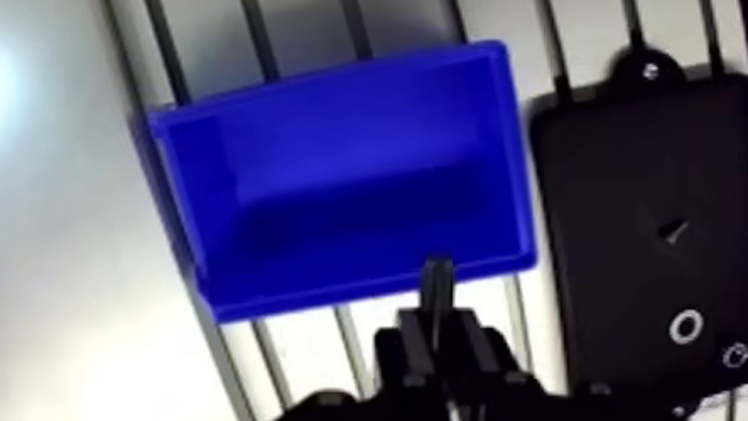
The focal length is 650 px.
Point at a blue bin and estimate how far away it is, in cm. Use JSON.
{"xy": [346, 168], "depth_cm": 34.3}
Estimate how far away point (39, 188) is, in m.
0.348
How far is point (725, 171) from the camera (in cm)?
32.5
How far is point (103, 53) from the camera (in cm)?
31.9
